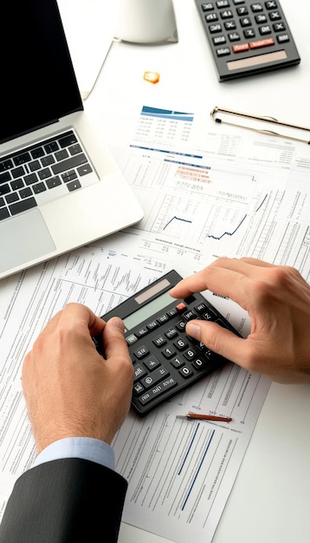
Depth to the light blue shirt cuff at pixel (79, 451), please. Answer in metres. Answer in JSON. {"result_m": 0.904}
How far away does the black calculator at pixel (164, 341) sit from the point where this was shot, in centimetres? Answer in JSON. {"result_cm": 99.7}
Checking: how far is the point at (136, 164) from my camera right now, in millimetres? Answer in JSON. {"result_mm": 1131}
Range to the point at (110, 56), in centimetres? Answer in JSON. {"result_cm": 121.3}
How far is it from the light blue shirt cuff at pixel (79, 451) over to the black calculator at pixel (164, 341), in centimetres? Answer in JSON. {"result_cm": 15.8}
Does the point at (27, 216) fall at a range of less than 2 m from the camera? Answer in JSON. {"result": true}
